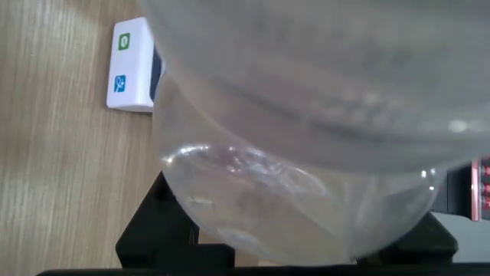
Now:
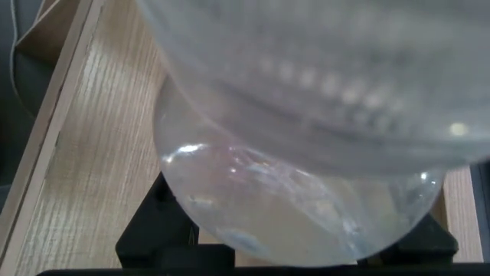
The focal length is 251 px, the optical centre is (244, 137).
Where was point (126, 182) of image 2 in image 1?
[53, 113]
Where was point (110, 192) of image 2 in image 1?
[35, 121]
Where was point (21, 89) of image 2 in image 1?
out of view
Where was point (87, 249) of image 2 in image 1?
[18, 170]
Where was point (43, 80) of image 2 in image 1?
out of view
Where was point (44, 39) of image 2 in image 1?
out of view
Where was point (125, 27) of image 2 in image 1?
out of view
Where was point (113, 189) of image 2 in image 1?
[38, 118]
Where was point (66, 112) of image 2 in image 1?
out of view
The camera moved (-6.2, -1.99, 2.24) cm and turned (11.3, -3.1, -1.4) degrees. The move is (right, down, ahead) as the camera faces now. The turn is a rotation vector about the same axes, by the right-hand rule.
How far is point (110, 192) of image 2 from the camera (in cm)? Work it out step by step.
Same point in image 1: (35, 121)
Lens distortion: small
Without the rotation = (35, 121) rotated by (-11.3, 3.1, 1.4) degrees = (56, 166)
Disparity in x = 56 - 110 = -54 px
Pixels from centre = 56 - 244 = -188 px
Depth = (focal length * move right - pixels from centre * move ahead) / disparity = (251 * (-6.2) - (-188) * 2.24) / (-54) = (-1556.2 - (-421.12)) / (-54) = -1135.08 / (-54) = 21.0 cm
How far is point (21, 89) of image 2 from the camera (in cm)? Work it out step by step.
Same point in image 1: out of view, so can't triangulate
Depth ~ 69.5 cm
